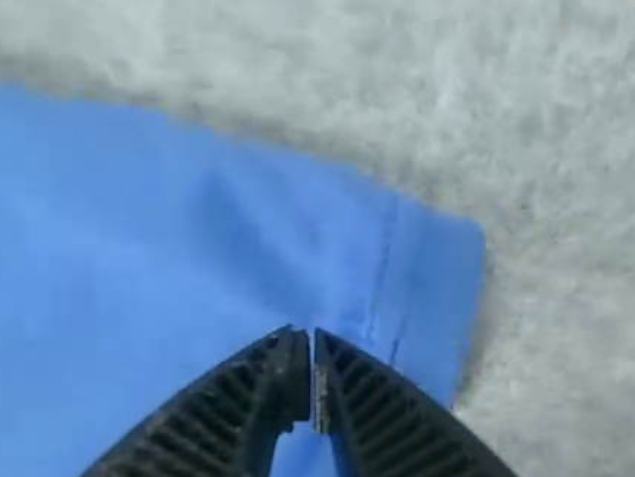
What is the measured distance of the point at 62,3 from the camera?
0.511ft

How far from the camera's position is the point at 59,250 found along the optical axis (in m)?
0.16

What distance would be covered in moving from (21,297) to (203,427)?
0.09 m

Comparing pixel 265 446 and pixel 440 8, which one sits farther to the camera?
pixel 440 8

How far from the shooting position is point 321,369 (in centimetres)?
12.5

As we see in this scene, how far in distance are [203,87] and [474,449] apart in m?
0.10

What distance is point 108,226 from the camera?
0.529 feet

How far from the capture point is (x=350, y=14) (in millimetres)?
157

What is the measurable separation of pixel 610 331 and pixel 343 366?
9.1 centimetres

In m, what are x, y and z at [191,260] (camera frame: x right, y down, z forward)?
(-0.030, 0.005, 0.163)

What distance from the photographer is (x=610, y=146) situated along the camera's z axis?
0.17 meters

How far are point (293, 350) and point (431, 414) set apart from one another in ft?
0.10

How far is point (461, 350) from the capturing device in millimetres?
174

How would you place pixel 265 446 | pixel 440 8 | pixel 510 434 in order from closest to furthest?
pixel 265 446
pixel 440 8
pixel 510 434

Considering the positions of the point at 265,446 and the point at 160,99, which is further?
the point at 160,99

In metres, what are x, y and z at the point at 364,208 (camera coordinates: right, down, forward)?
(0.011, -0.007, 0.160)

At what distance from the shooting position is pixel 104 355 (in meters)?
0.17

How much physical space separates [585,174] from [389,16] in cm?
6.3

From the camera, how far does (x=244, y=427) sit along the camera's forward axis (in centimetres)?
10.4

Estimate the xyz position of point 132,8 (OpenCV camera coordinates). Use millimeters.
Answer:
(-42, -52, 156)

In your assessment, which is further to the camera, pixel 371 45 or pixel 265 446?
pixel 371 45

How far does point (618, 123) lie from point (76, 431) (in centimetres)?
15.8

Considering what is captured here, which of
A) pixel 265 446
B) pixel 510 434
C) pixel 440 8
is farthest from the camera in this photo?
pixel 510 434
